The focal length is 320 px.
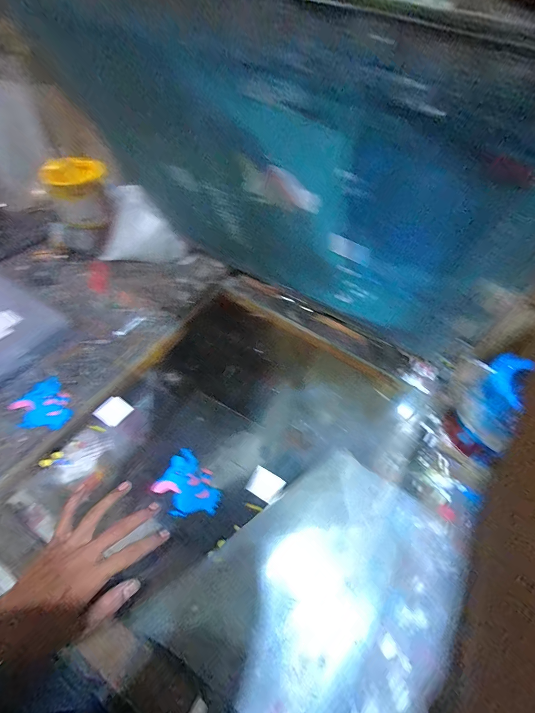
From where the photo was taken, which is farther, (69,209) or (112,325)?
(69,209)

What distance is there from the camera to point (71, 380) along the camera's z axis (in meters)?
0.534

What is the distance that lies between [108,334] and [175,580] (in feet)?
1.359

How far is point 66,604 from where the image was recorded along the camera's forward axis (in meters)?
0.329

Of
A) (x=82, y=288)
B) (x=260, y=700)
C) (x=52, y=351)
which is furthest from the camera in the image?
(x=82, y=288)

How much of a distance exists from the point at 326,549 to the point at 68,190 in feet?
2.608

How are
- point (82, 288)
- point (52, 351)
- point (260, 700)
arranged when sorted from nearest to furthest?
point (260, 700) → point (52, 351) → point (82, 288)

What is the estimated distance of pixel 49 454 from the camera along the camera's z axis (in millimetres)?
464

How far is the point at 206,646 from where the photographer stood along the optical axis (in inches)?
14.36

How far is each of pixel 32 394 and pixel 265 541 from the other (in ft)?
1.381

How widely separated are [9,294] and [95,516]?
0.466 meters

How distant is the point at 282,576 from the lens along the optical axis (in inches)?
15.73

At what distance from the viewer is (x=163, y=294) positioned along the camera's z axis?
0.662m

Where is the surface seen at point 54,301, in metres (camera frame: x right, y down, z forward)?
(-0.412, -0.106, 0.624)

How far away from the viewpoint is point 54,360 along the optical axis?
21.53 inches

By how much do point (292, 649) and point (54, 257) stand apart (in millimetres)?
793

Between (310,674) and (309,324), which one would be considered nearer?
(310,674)

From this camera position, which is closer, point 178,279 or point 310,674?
point 310,674

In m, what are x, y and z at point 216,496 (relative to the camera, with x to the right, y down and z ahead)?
(-0.072, 0.195, 0.449)

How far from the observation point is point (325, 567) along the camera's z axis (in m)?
0.401

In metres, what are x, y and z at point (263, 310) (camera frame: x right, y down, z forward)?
(-0.009, -0.096, 0.676)

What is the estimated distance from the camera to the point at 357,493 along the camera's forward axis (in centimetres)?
42.6

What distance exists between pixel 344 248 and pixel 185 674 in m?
0.507
